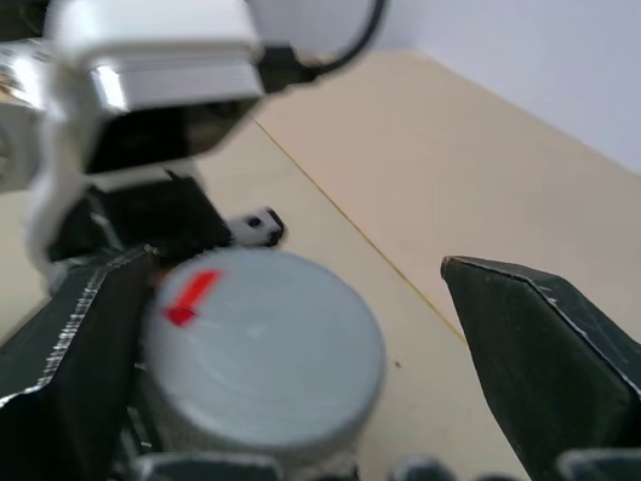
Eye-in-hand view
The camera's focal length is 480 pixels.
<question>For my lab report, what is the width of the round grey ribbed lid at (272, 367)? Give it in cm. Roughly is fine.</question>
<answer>4 centimetres</answer>
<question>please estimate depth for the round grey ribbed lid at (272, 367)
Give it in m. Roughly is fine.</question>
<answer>0.08 metres</answer>
